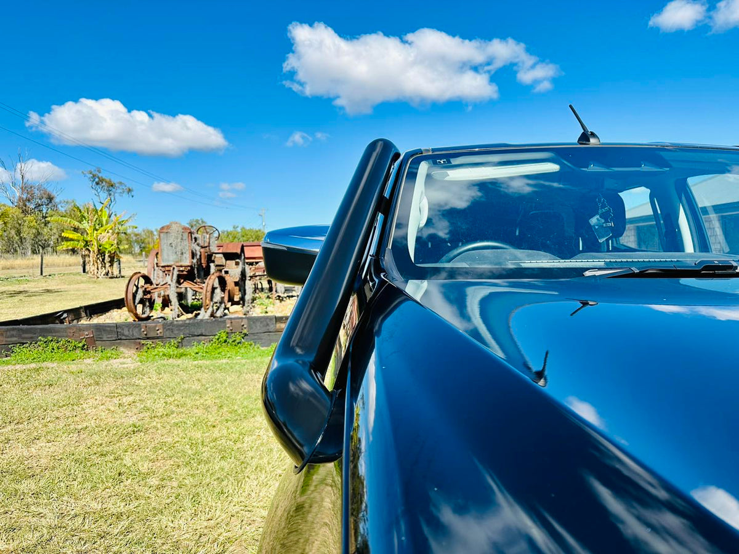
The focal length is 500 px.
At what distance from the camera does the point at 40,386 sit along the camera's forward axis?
198 inches

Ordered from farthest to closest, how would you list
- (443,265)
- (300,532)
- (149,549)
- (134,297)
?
(134,297) > (149,549) > (443,265) > (300,532)

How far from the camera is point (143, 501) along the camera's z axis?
2.79 meters

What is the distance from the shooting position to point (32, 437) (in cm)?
373

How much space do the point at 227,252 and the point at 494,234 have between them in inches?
427

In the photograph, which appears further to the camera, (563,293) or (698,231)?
(698,231)

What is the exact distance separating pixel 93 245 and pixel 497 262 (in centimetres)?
2951

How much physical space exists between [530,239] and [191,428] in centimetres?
334

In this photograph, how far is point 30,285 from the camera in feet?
67.9

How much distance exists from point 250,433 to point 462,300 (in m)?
3.28

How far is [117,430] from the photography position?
384 cm

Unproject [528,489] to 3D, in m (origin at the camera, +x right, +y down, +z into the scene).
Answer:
(0.14, 0.19, 0.45)

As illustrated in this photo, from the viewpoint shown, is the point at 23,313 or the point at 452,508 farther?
the point at 23,313

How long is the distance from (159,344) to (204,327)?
1.90 feet

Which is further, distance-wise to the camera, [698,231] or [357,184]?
[698,231]

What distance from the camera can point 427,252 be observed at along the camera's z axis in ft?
4.77

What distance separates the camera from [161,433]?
12.6ft

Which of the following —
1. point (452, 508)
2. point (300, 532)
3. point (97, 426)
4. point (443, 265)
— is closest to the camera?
point (452, 508)

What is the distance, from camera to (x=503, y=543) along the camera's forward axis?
0.41 meters

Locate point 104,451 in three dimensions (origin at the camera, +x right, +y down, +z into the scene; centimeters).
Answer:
(-183, 121, 346)

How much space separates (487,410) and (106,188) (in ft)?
188

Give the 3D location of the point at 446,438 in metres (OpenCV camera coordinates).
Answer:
(0.08, 0.17, 0.53)

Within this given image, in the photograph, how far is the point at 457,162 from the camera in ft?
5.42
